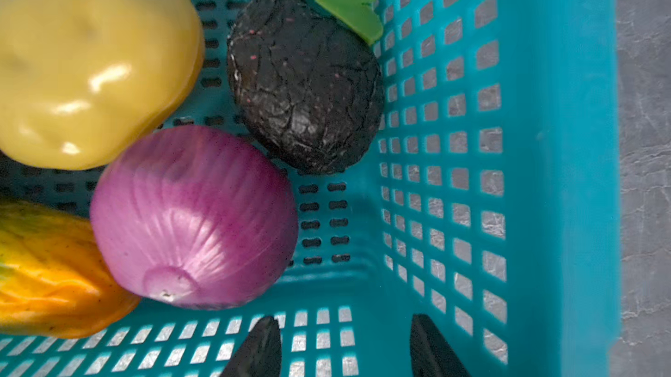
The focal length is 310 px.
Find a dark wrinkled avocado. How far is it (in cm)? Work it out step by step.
Location: (303, 66)
Opposite edges: (230, 33), (373, 137)
Span in the image = √((373 − 230)² + (137 − 33)²) = 177 px
Real span ≈ 6.4 cm
Depth = focal length × real span ÷ span in the image = 310 × 6.4 ÷ 177 = 11.2 cm
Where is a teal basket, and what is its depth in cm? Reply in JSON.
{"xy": [466, 228], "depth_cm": 9.9}
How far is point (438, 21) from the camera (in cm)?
10.3
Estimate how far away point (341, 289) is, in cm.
16.6
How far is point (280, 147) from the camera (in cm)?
11.5
